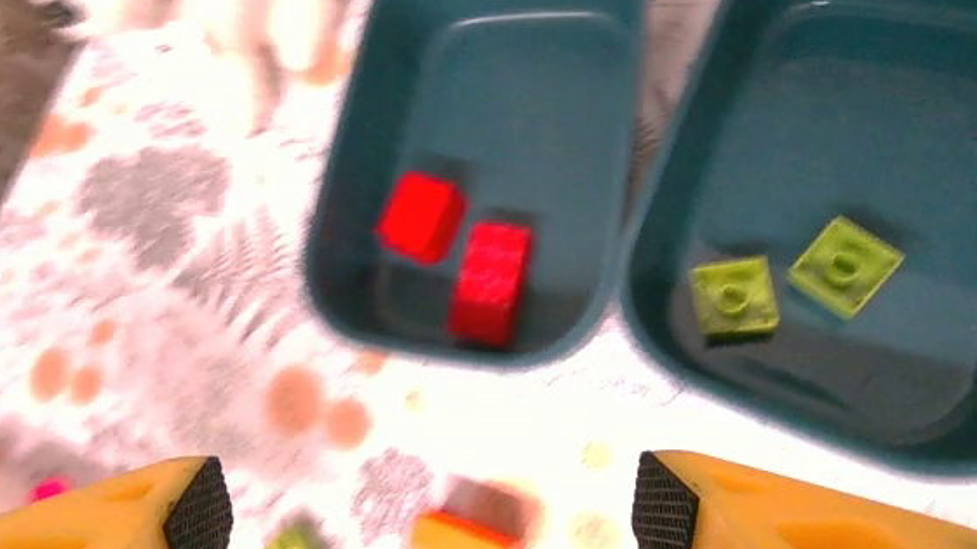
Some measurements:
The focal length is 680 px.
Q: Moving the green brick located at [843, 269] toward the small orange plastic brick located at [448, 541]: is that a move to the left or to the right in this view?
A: Left.
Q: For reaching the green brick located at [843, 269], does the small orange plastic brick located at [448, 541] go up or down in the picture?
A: Up.
